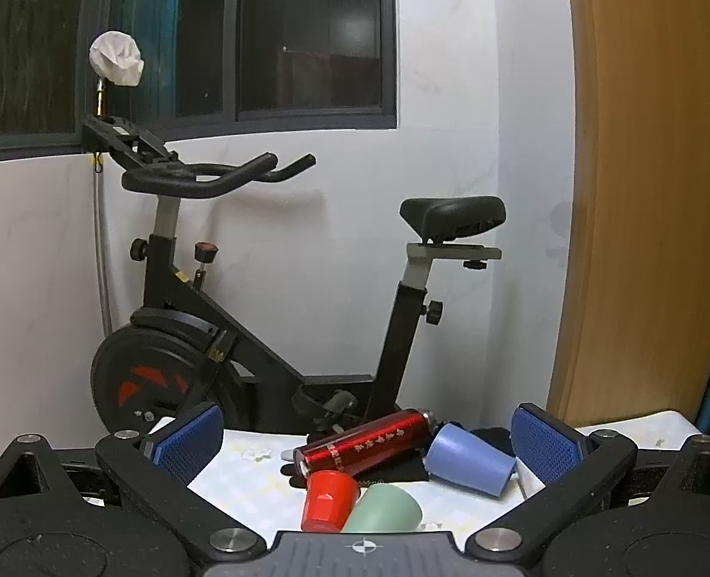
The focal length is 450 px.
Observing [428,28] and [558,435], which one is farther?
[428,28]

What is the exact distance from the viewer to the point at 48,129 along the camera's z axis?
117.4 centimetres

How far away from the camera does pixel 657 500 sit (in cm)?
5.9

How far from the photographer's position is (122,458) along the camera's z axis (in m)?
0.081

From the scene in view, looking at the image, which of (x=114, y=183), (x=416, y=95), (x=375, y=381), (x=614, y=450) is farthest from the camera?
(x=114, y=183)

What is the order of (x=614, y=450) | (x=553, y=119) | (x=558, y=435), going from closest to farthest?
(x=614, y=450), (x=558, y=435), (x=553, y=119)

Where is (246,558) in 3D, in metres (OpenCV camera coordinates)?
(-0.016, 0.039, 0.055)

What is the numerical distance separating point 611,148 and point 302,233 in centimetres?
85.7

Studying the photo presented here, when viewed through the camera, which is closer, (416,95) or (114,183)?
(416,95)

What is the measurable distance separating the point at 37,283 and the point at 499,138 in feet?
4.212

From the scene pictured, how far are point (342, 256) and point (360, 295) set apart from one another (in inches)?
4.74

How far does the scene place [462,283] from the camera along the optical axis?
4.101 feet

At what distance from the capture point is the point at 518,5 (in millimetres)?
816

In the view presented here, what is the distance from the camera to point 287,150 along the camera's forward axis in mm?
1180

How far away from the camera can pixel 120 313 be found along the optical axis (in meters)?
1.296

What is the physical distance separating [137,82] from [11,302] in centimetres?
75.3

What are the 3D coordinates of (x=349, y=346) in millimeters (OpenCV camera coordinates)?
(-15, 169, 1301)

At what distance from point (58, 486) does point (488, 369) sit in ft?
4.310

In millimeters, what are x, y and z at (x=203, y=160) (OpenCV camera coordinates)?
(-433, -362, 1196)

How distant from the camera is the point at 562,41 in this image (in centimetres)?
61.1

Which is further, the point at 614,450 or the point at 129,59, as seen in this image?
the point at 129,59

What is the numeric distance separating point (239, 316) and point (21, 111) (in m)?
1.006

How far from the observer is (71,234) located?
109.8 centimetres
